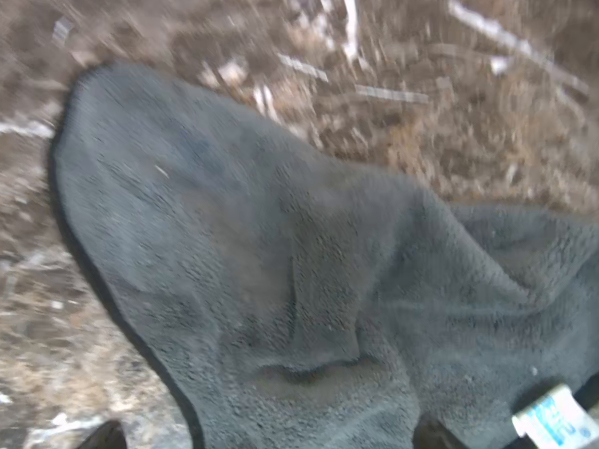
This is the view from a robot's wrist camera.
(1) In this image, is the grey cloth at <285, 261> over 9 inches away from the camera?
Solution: No.
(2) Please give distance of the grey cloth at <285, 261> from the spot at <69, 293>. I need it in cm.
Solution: approx 12.5 centimeters
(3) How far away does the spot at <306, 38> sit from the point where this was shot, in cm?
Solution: Looks like 19.6 centimeters.
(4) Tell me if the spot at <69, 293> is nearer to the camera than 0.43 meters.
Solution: Yes.
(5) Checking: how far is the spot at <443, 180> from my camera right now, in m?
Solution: I'd estimate 0.185 meters.
